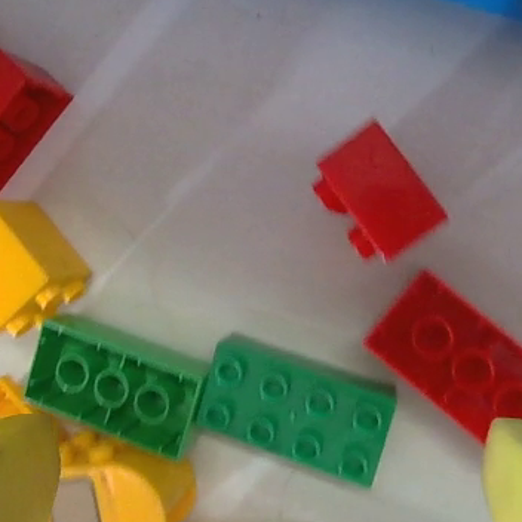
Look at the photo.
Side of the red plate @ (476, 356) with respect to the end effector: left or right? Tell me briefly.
Going by the photo, right.
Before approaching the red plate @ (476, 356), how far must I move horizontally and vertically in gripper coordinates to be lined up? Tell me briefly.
You'd move 65 millimeters to the right and 44 millimeters down.
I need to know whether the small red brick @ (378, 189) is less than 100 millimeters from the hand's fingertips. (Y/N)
Y
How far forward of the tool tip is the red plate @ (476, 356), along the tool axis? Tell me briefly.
Roughly 78 millimeters.
